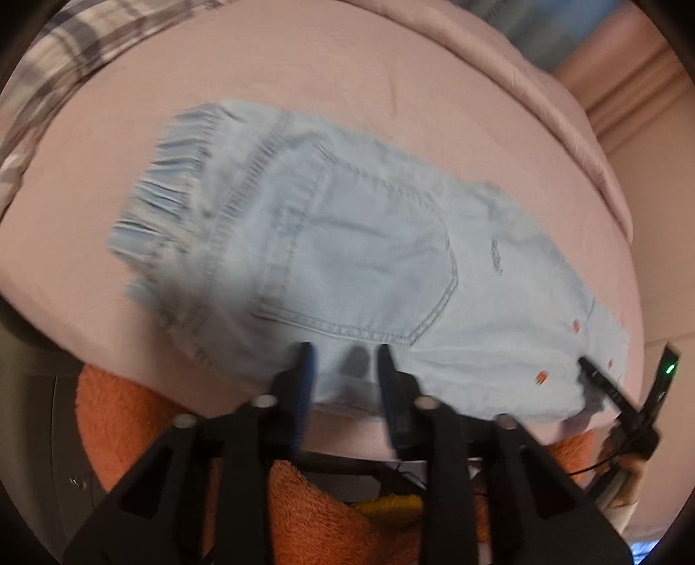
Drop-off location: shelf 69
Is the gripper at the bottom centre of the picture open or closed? The gripper is open.
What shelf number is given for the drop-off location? The drop-off location is shelf 69.
If you measured straight from the pants at (495, 257) to the spot at (342, 229) with a ruler, what would you get? Round it. About 0.12 m.
How far is the pants at (495, 257) from me, looking through this camera? Round it. About 0.18 m.
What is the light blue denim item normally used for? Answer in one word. Wearing
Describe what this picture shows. A folded light blue denim garment lies on a pink padded surface, with black gripper jaws in front of it and another gripper at the right edge.
